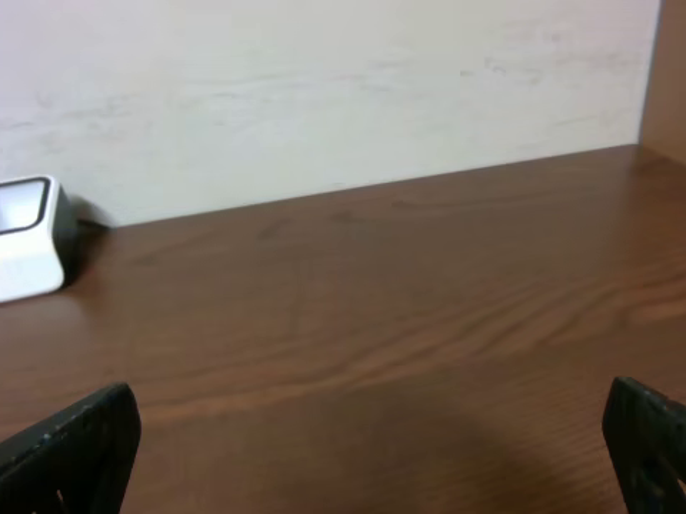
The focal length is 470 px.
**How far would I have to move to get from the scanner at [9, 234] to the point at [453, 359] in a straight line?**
Approximately 43 cm.

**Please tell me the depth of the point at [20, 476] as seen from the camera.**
Roughly 7 cm from the viewpoint.

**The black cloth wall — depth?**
I don't see a black cloth wall.

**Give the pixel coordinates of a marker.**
I don't see the marker anywhere in the frame.

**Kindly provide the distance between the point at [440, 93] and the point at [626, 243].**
My estimate is 29 cm.

